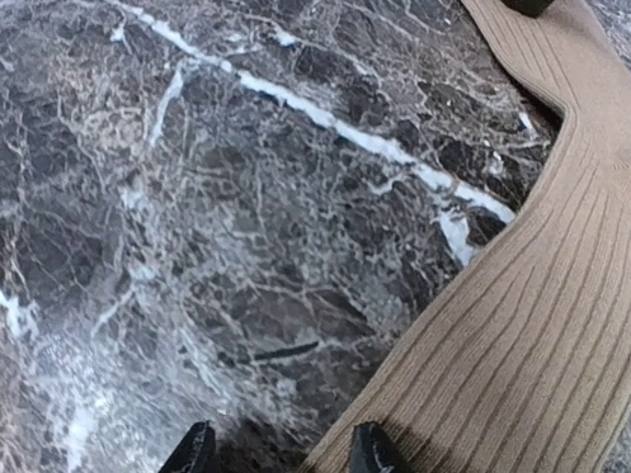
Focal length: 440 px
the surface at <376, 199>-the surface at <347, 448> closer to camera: surface at <347, 448>
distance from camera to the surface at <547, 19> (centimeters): 16
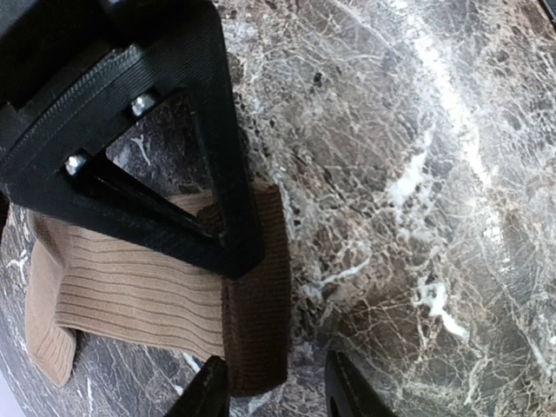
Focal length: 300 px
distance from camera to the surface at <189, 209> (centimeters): 11
